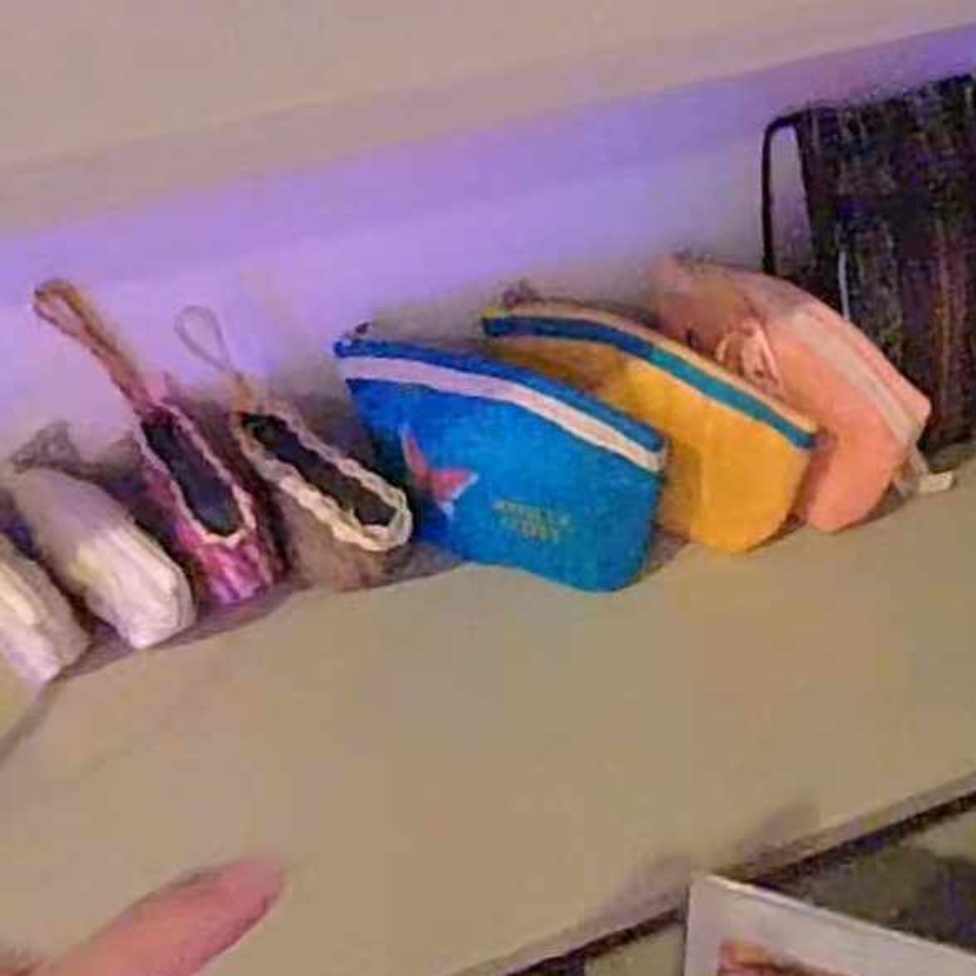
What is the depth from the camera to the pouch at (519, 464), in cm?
57.4
